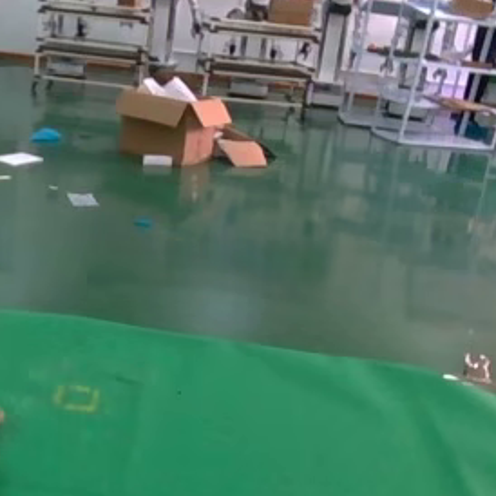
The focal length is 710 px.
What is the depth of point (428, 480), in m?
0.58
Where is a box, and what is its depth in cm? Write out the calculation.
Position in the image: (158, 125)
Endpoints: (121, 123), (213, 134)
Apparent span = √((213 − 121)² + (134 − 123)²) = 93 px
True span ≈ 56.5 cm
Distance from the camera = focal length × true span ÷ apparent span = 710 × 56.5 ÷ 93 = 431.3 cm
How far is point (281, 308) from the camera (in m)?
2.65
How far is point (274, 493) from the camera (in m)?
0.54
